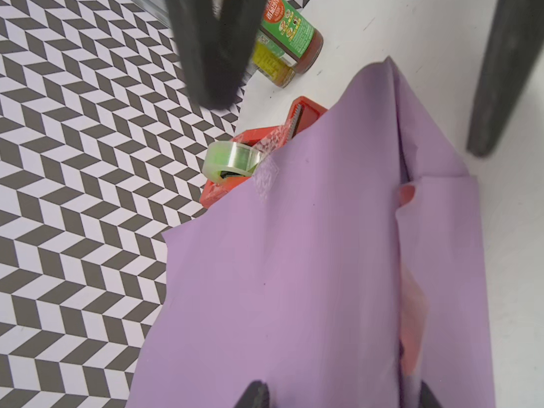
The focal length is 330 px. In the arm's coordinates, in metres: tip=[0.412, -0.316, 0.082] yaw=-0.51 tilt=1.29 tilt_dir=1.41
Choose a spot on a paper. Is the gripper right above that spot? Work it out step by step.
Paper: pixel (298, 294)
Going straight down, the gripper lands at: (317, 388)
Offset right in the picture ≈ -0.002 m
Offset up in the picture ≈ 0.023 m
Picture right, in the arm's axes = (cos(yaw), sin(yaw)) = (cos(-0.51), sin(-0.51)) = (0.873, -0.488)
Picture up, in the arm's axes = (-sin(yaw), cos(yaw)) = (0.488, 0.873)
Move = offset right * picture right + offset up * picture up = -0.002 * (0.873, -0.488) + 0.023 * (0.488, 0.873) = (0.009, 0.021) m
Goal = tip + move = (0.412, -0.316) + (0.009, 0.021) = (0.421, -0.295) m
Length of the move = sqrt(0.009^2 + 0.021^2) = 0.023 m
Lined up (within 0.02 m)? 0.023 >= 0.02, so no
